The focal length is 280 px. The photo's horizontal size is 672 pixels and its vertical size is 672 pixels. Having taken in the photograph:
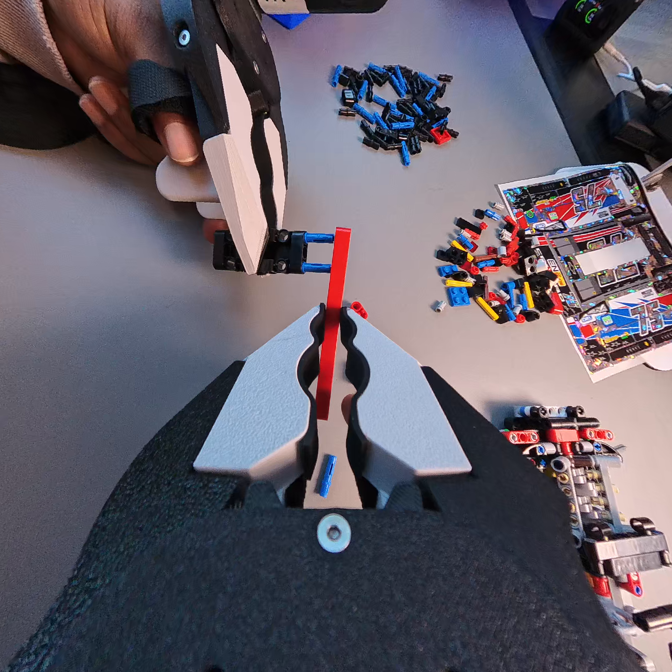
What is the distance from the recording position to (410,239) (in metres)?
0.24

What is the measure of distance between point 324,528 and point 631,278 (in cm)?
38.1

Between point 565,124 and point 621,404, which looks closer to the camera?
point 621,404

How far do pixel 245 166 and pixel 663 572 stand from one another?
0.40 meters

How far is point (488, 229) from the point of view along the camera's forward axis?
0.867 feet

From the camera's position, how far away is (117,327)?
0.573ft

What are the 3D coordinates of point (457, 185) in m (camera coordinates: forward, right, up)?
(0.270, 0.117, 0.144)

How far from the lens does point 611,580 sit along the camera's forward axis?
18.7cm

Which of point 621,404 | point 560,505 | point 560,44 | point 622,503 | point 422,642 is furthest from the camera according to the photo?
point 560,44

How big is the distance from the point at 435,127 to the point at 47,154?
31.7 cm

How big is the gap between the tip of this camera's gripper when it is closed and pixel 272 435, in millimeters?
92

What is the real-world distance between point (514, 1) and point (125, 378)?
63.6 cm

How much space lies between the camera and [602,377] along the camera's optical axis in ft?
0.81

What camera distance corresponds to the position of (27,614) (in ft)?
0.44

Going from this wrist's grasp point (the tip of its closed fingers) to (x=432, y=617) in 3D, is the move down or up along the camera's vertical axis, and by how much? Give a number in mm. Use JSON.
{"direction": "down", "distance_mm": 55}

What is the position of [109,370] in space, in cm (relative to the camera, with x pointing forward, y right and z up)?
(16.8, -13.5, -2.1)

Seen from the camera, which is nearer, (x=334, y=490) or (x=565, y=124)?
(x=334, y=490)

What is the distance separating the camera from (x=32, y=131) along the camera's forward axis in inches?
7.20

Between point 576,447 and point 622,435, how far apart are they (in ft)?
0.29

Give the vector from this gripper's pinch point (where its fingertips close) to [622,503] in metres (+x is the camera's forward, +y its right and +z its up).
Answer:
(0.068, 0.224, -0.145)

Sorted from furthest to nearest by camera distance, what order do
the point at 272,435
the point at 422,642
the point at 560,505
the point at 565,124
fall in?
1. the point at 565,124
2. the point at 560,505
3. the point at 272,435
4. the point at 422,642

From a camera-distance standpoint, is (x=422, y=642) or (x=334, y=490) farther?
(x=334, y=490)

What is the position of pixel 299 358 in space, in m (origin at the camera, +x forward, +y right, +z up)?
(0.097, -0.012, -0.008)

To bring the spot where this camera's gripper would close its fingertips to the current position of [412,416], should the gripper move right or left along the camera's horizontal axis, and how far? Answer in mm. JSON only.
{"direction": "right", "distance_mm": 21}

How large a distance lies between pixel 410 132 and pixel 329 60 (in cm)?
10.8

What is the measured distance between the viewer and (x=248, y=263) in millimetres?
154

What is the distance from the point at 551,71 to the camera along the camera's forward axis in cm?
35.7
